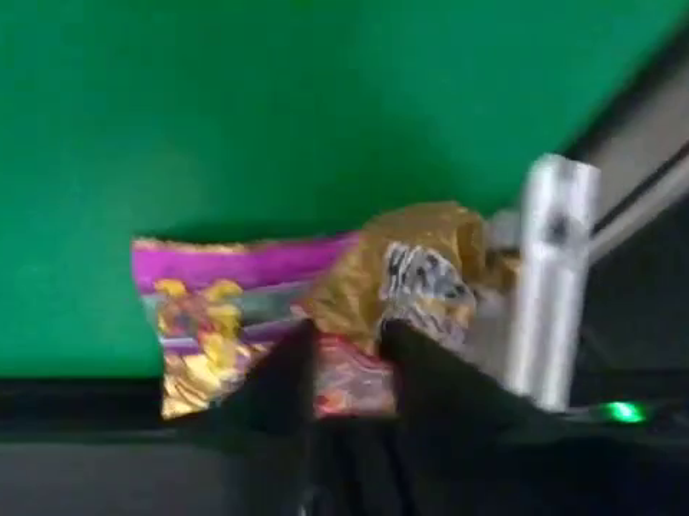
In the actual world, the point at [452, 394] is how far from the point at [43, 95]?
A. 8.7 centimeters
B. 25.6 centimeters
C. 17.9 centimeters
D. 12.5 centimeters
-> A. 8.7 centimeters
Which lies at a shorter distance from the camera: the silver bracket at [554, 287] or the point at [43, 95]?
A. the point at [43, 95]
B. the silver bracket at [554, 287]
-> A. the point at [43, 95]
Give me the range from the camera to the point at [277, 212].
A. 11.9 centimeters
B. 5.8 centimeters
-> A. 11.9 centimeters
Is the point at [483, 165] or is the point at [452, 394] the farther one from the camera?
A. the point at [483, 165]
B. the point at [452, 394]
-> A. the point at [483, 165]
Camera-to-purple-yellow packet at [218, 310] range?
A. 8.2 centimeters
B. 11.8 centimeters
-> B. 11.8 centimeters
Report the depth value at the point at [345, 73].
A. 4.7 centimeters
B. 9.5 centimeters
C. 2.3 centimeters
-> B. 9.5 centimeters
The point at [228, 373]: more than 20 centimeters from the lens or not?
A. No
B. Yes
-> A. No
